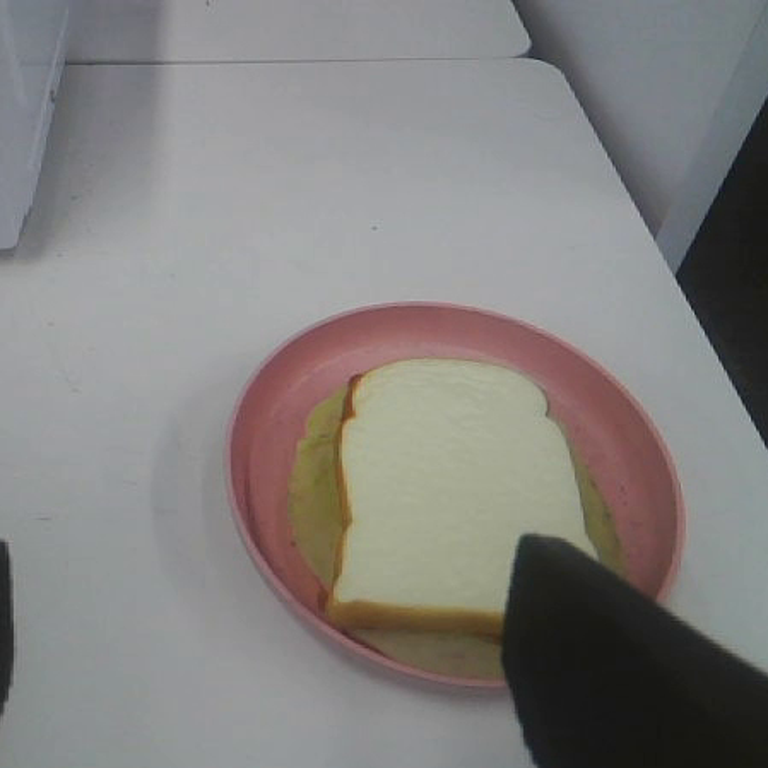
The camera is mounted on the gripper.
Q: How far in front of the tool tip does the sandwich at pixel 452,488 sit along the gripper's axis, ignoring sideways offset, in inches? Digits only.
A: 9
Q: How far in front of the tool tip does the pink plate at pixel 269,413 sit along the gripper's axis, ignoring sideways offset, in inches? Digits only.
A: 12
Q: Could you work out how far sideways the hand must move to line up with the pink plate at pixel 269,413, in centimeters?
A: right: 1
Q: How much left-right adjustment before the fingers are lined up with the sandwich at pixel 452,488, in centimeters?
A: right: 9
